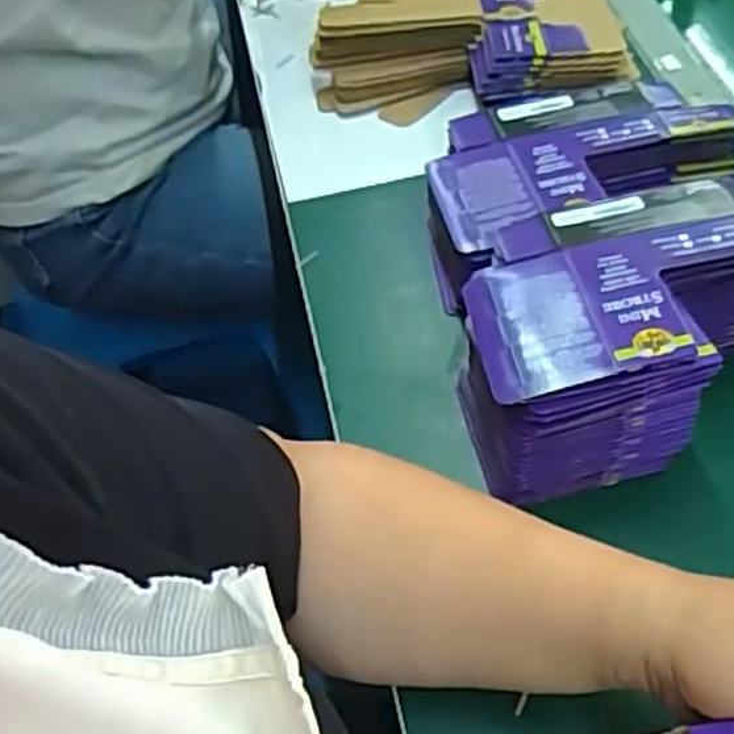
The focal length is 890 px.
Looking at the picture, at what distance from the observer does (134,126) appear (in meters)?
0.853

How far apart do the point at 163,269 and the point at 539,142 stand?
0.449 metres

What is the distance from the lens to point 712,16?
1.186 meters

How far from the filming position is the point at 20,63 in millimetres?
801

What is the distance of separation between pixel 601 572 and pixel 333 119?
1.579 feet

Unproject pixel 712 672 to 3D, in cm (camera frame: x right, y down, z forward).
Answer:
(12.0, 10.6, 28.5)

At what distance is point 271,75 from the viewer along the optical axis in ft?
2.477

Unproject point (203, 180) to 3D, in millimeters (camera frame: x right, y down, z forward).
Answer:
(-151, -176, 924)

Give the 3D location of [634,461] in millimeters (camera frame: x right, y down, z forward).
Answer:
(139, 49, 441)

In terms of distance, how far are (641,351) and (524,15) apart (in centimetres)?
36.8

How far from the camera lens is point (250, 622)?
0.273 meters

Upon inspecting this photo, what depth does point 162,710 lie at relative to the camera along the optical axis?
224 mm

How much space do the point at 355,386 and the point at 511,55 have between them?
27.7 centimetres

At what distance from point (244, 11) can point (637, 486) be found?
56.0 centimetres

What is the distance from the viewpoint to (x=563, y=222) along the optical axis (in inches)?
19.24

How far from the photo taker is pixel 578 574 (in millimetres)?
334

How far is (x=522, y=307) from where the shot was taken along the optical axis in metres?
0.445
